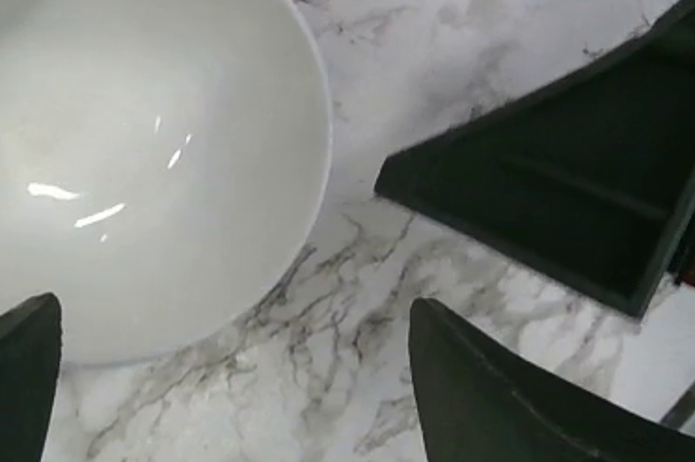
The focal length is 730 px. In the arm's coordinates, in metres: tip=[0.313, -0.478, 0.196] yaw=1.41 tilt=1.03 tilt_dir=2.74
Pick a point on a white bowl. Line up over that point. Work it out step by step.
White bowl: pixel (97, 129)
Going straight down, the gripper lands at: (158, 310)
Error right in the image ≈ -0.015 m
Error up in the image ≈ 0.057 m
Image right, in the arm's axes = (cos(yaw), sin(yaw)) = (cos(1.41), sin(1.41)) = (0.160, 0.987)
Image up, in the arm's axes = (-sin(yaw), cos(yaw)) = (-0.987, 0.160)
Move = error right × image right + error up × image up = -0.015 × (0.160, 0.987) + 0.057 × (-0.987, 0.160) = (-0.059, -0.006) m
Target = tip + move = (0.313, -0.478) + (-0.059, -0.006) = (0.254, -0.484) m
Distance to move = √((-0.059)² + (-0.006)²) = 0.059 m
Lined up before moving (within 0.02 m)? 0.059 ≥ 0.02, so no
